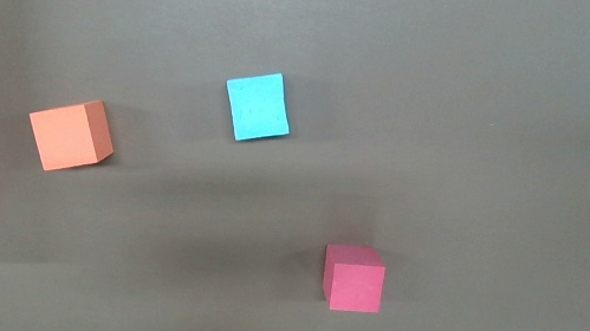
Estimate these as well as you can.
Across, is the sky-blue block at (257,97) bigger than 1 inch?
(a) Yes (b) No
Answer: (a) Yes
